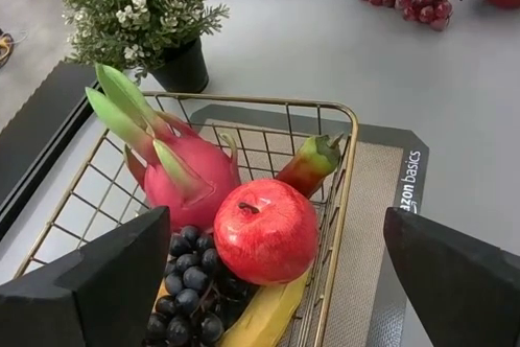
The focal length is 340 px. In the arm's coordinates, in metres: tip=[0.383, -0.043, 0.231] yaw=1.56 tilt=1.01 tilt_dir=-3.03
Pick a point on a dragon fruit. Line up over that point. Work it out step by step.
Dragon fruit: at (176, 180)
Going straight down, the gripper lands at: (310, 343)
Offset right in the picture ~ -0.091 m
Offset up in the picture ~ 0.103 m
Picture right, in the arm's axes = (cos(yaw), sin(yaw)) = (cos(1.56), sin(1.56)) = (0.011, 1.000)
Picture up, in the arm's axes = (-sin(yaw), cos(yaw)) = (-1.000, 0.011)
Move = offset right * picture right + offset up * picture up = -0.091 * (0.011, 1.000) + 0.103 * (-1.000, 0.011) = (-0.104, -0.090) m
Target = tip + move = (0.383, -0.043) + (-0.104, -0.090) = (0.279, -0.133) m
Length of the move = sqrt((-0.104)**2 + (-0.090)**2) = 0.138 m
Lined up already (within 0.02 m)? 0.138 >= 0.02, so no
